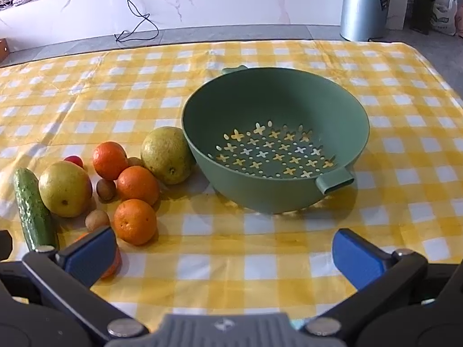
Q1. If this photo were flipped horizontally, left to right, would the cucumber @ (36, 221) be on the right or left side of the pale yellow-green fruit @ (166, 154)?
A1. Right.

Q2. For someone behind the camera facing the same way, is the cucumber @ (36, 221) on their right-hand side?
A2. No.

